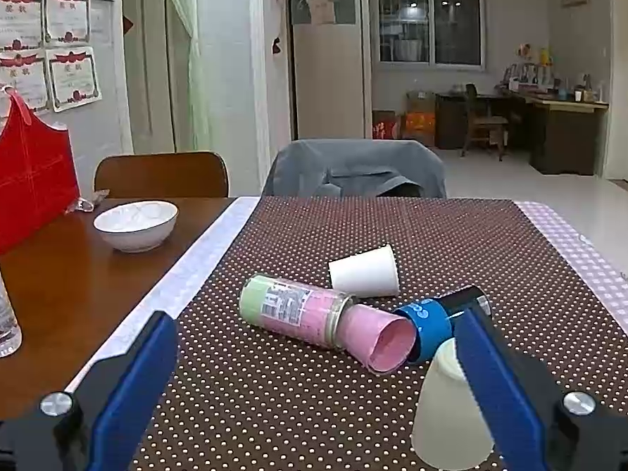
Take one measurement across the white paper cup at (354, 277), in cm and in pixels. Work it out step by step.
Actual size ≈ 8.8 cm
Edges: (331, 282), (396, 269)
Size in the image = sqrt((396 - 331)^2 + (282 - 269)^2) = 66 px
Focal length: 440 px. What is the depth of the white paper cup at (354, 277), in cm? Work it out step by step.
Distance = focal length * actual size / size in the image = 440 * 8.8 / 66 = 58.7 cm
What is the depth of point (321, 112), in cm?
407.3
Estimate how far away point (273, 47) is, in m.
2.903
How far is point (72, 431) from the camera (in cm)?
6.3
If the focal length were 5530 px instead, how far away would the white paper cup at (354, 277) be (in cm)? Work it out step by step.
Distance = focal length * actual size / size in the image = 5530 * 8.8 / 66 = 737.3 cm
